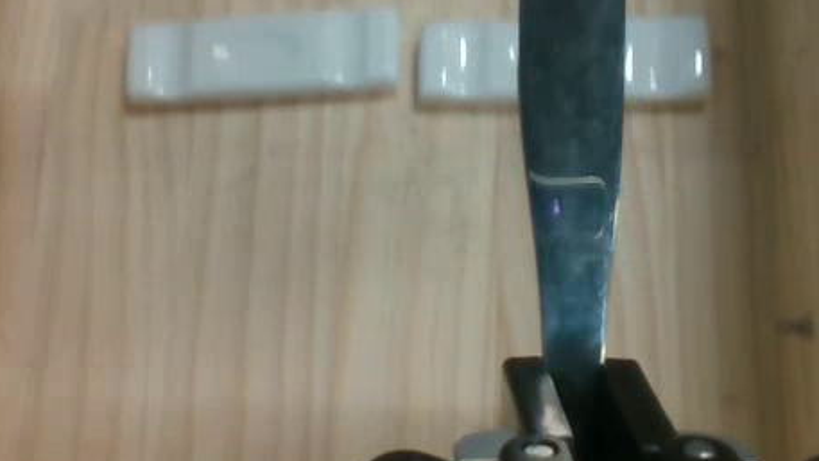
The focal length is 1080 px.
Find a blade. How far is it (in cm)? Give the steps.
Location: (576, 117)
Edges: (522, 116), (622, 118)
Size in pixels = √((622 - 522)² + (118 - 116)²) = 100 px
Real size ≈ 1.5 cm
Distance = focal length × real size / size in pixels = 1080 × 1.5 / 100 = 16.2 cm
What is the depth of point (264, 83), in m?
0.442
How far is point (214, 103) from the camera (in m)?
0.452
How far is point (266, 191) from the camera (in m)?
0.440
